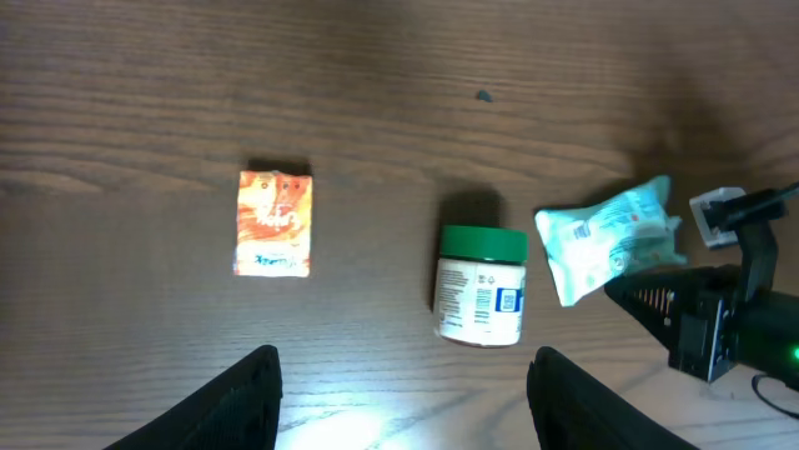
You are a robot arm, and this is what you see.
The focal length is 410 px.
### The orange packet narrower than 0.8 inches?
no

### Does the jar come in wider than 5.5 inches?
no

### hey, quick one: which side does the orange packet need to scoot toward to be centred horizontally in the picture?
right

